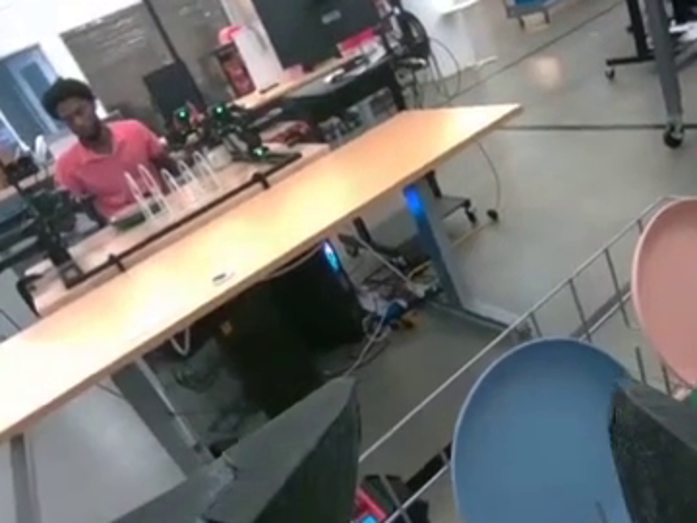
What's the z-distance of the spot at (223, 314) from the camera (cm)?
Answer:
Approximately 223.2 centimetres.
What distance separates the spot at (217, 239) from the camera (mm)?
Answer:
Estimated at 2111 millimetres.
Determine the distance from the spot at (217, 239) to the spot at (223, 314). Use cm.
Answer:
The distance is about 28.3 centimetres.
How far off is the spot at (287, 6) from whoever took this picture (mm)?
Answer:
2821 millimetres.
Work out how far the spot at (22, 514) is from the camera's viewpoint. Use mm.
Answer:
Close to 2615 millimetres.
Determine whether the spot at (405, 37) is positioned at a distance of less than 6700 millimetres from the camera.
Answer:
yes
